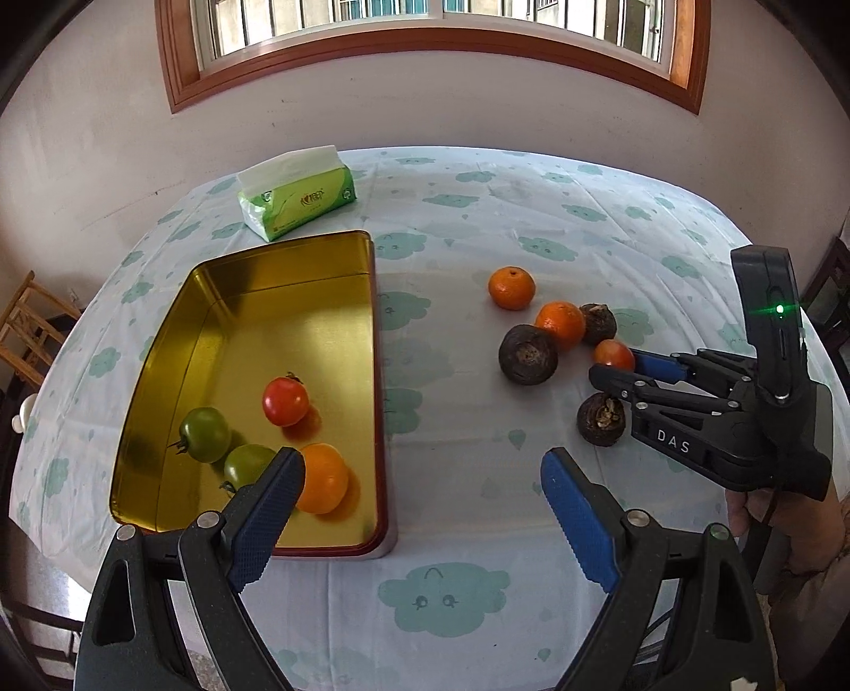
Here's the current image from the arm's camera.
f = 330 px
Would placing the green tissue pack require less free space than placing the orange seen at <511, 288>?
No.

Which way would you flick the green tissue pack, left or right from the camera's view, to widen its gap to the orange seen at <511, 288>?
Left.

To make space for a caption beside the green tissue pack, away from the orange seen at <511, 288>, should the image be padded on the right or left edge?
Left.

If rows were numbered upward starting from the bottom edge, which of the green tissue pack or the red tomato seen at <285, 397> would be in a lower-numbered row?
The red tomato.

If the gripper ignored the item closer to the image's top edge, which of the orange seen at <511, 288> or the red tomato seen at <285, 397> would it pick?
The red tomato.

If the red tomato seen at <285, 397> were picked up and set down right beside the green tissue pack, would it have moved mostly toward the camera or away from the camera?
Away from the camera.

